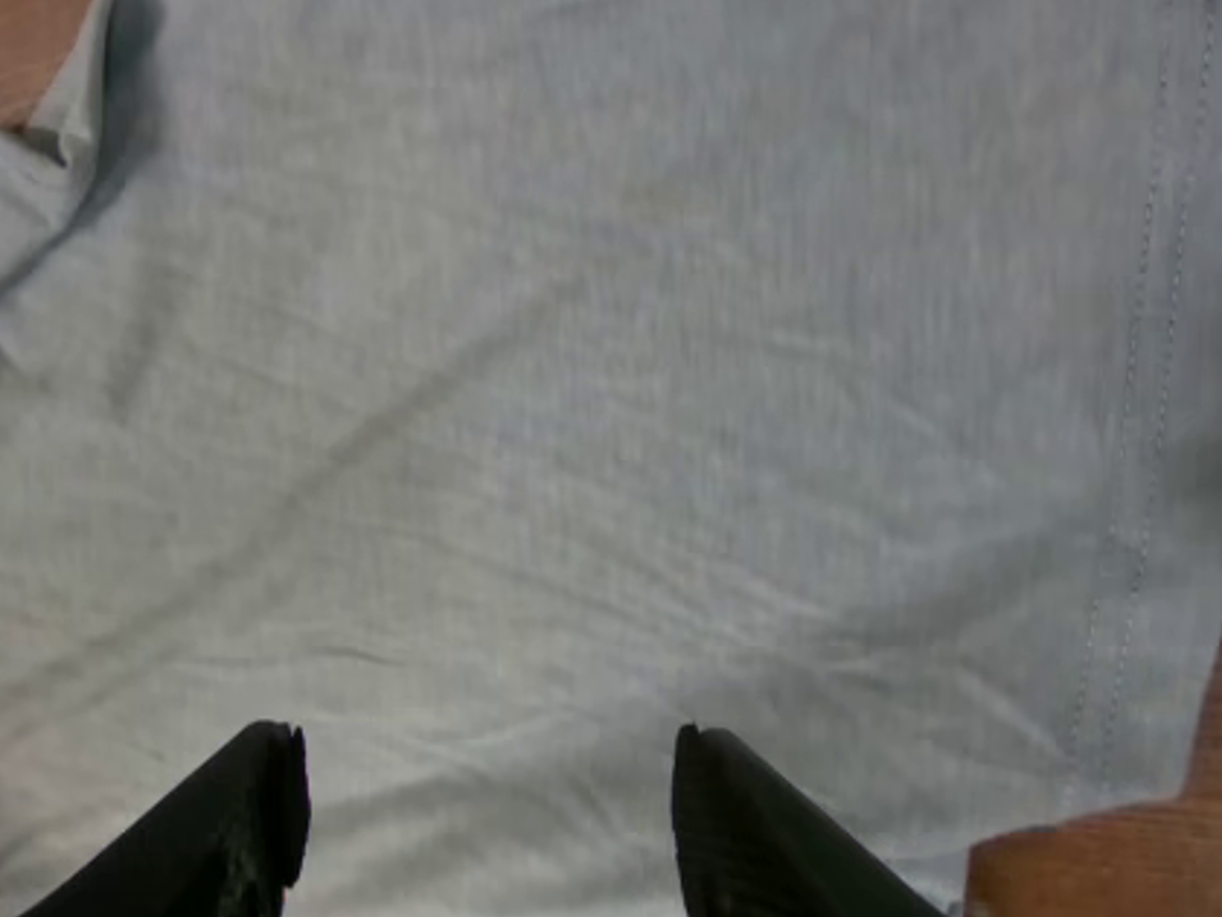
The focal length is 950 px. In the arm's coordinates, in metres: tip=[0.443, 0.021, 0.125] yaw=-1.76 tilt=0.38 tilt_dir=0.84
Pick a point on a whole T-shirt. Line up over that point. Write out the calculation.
Whole T-shirt: pixel (560, 350)
Where the gripper would land: (681, 447)
Error right in the picture ≈ -0.029 m
Error up in the picture ≈ 0.020 m
Picture right, in the arm's axes = (cos(yaw), sin(yaw)) = (cos(-1.76), sin(-1.76)) = (-0.188, -0.982)
Picture up, in the arm's axes = (-sin(yaw), cos(yaw)) = (0.982, -0.188)
Move = error right * picture right + error up * picture up = -0.029 * (-0.188, -0.982) + 0.020 * (0.982, -0.188) = (0.025, 0.025) m
New position = tip + move = (0.443, 0.021) + (0.025, 0.025) = (0.468, 0.046) m
Length of the move = sqrt(0.025^2 + 0.025^2) = 0.035 m
Lined up already (within 0.02 m)? 0.035 >= 0.02, so no
